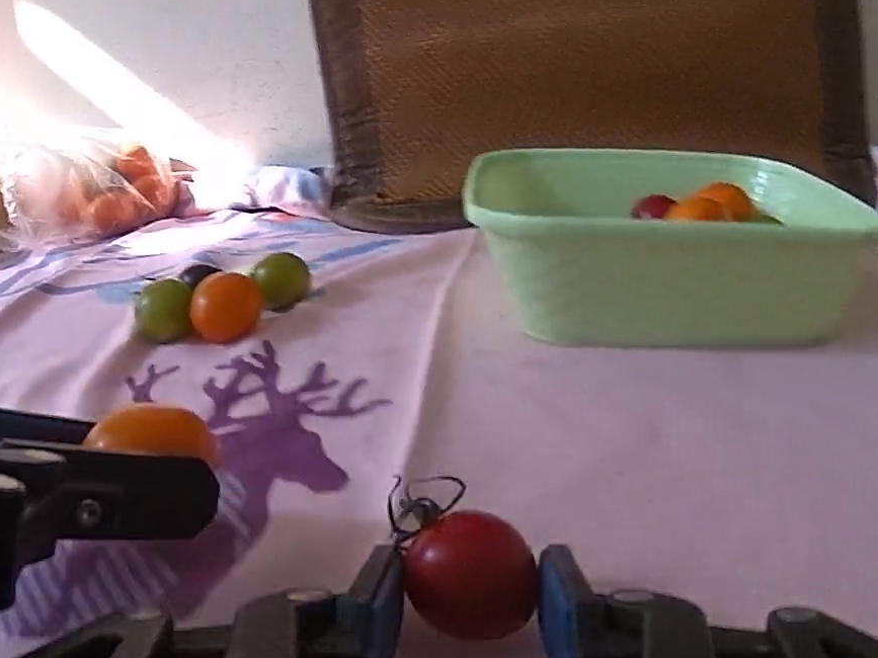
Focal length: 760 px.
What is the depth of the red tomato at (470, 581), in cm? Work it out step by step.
Actual size ≈ 2.3 cm
Endpoints: (470, 509), (470, 641)
Size in pixels = 641 - 509 = 132 px
Depth = focal length · actual size / size in pixels = 760 · 2.3 / 132 = 13.2 cm
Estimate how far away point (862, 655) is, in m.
0.07
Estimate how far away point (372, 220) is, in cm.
47.8
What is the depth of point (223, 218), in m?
0.53
